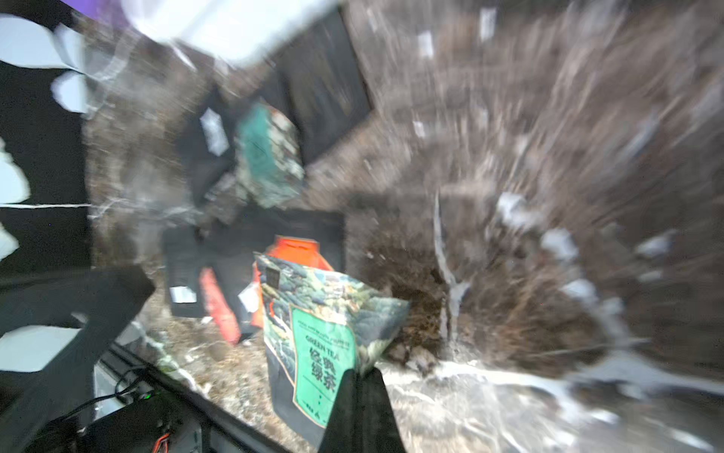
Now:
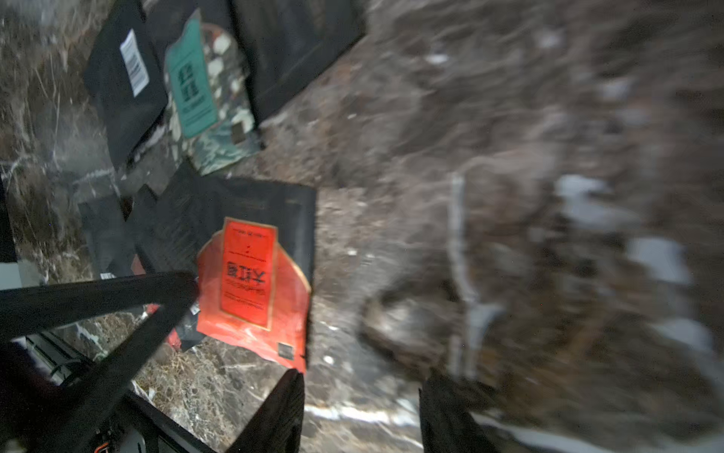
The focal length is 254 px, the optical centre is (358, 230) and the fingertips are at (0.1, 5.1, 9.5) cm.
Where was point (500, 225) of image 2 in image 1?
[466, 229]
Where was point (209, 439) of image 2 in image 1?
[256, 422]
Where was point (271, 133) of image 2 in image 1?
[315, 178]
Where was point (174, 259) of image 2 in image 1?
[238, 270]
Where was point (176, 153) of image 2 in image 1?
[244, 194]
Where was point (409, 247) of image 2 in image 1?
[409, 249]
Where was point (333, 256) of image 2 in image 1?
[358, 260]
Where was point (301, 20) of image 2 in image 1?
[334, 106]
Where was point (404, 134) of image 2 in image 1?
[401, 174]
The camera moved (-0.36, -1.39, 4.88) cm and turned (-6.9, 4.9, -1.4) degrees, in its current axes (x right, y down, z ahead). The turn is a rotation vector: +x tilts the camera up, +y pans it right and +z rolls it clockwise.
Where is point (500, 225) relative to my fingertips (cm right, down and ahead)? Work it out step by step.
In image 1: (466, 229)
Lens distortion: small
With the camera's turn undone = (466, 229) rotated by (6.9, -4.9, 1.4) degrees = (442, 201)
Parallax in x = 442 − 500 = -58 px
Pixels from centre = 442 − 358 = 84 px
Depth = (focal length × move right − pixels from centre × move ahead) / parallax = (254 × (-0.36) − 84 × 4.88) / (-58) = (-91.44 − 409.92) / (-58) = -501.36 / (-58) = 8.6 cm
Right of the camera = (x − centre x) × depth / focal length = (500 − 358) × 8.6 / 254 = 4.8 cm
Down from the camera = (y − centre y) × depth / focal length = (225 − 230) × 8.6 / 254 = -0.2 cm
From the fingertips = (right, down, depth) − fingertips = (4.8, -0.2, 8.6) − (0.1, 5.1, 9.5) = (4.7, -5.3, -0.9) cm
Between the fingers? no
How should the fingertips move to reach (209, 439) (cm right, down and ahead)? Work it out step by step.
In image 1: (256, 422)
Lens distortion: small
With the camera's turn undone = (256, 422) rotated by (6.9, -4.9, 1.4) degrees = (235, 381)
Parallax in y = 381 − 439 = -58 px
Pixels from centre = 381 − 230 = 151 px
Depth = (focal length × move down − pixels from centre × move ahead) / parallax = (254 × (-1.39) − 151 × 4.88) / (-58) = (-353.06 − 736.88) / (-58) = -1089.94 / (-58) = 18.8 cm
Right of the camera ≈ -11.0 cm
Down from the camera ≈ 14.5 cm
From the fingertips = (right, down, depth) − fingertips = (-11.0, 14.5, 18.8) − (0.1, 5.1, 9.5) = (-11.1, 9.4, 9.3) cm
Between the fingers? no
